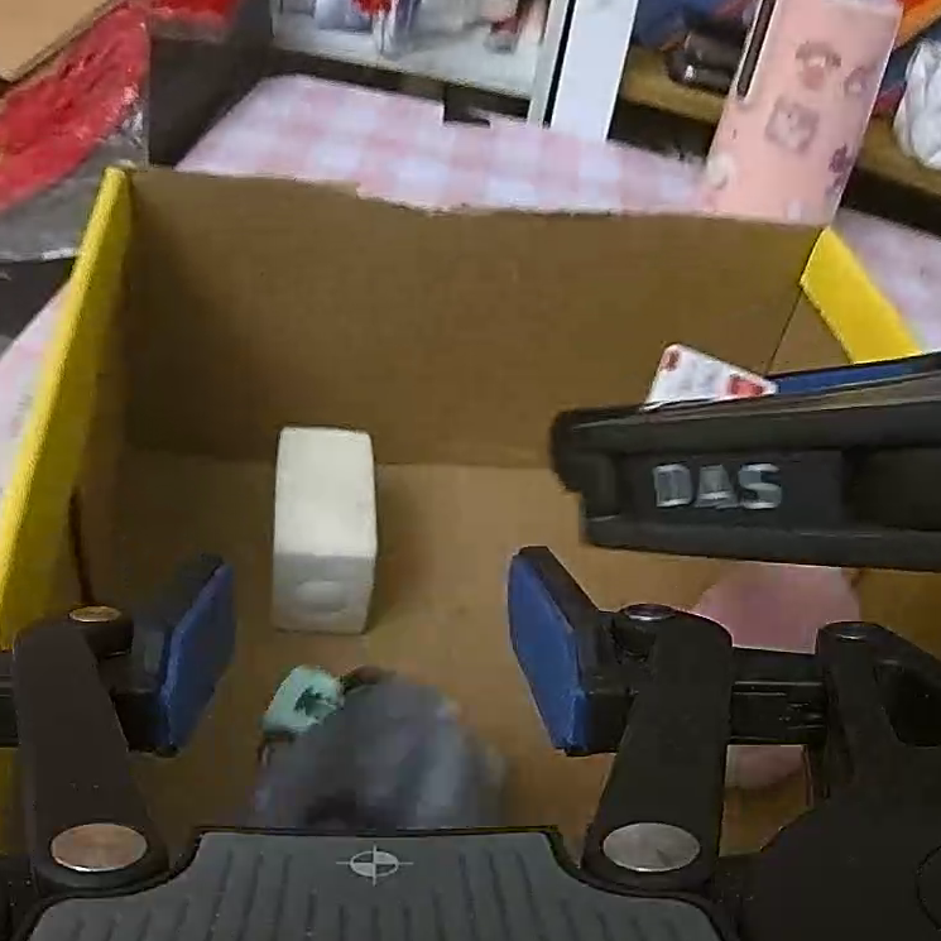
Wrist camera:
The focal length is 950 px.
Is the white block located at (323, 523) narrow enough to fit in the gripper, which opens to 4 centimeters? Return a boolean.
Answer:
True
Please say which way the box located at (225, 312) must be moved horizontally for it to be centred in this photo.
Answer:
Right
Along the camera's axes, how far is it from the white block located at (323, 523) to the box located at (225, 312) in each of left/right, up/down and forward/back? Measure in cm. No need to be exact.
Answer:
Left by 3 centimeters / up by 6 centimeters / forward by 3 centimeters
